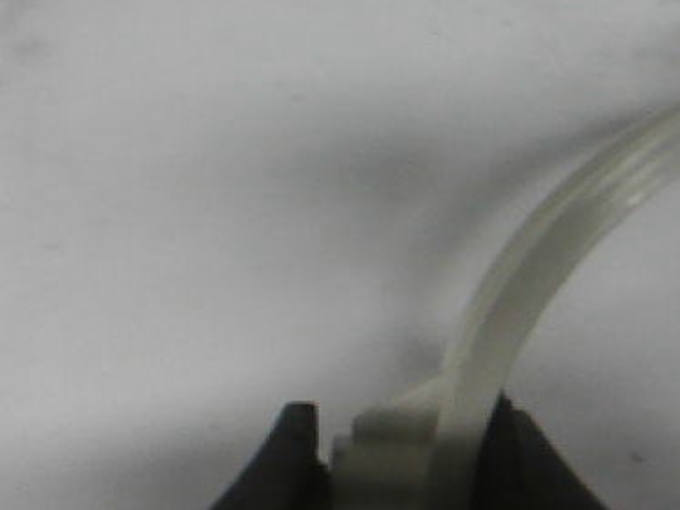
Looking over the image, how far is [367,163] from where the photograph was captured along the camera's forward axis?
175 mm

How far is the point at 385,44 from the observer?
0.17 m

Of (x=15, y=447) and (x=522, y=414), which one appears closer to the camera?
(x=522, y=414)

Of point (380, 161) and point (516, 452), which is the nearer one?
point (516, 452)

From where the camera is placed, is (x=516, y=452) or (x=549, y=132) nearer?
(x=516, y=452)

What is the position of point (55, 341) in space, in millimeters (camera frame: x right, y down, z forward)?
(-54, 16, 175)

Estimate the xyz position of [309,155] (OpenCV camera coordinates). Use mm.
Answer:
(-6, -19, 175)

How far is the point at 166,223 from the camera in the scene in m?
0.17

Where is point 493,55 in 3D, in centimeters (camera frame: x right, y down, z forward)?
(3.0, -3.9, 17.5)

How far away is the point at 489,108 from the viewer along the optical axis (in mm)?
174

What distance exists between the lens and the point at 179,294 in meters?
0.17

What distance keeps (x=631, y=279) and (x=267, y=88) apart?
80mm

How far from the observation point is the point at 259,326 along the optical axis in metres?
0.17

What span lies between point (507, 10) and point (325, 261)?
6.1cm

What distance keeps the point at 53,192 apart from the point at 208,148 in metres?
0.03

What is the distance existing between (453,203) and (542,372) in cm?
3.8

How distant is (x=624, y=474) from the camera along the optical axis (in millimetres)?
171

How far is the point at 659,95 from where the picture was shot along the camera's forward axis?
0.17 meters

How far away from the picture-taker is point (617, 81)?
0.17 metres

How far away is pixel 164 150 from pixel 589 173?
0.09 m
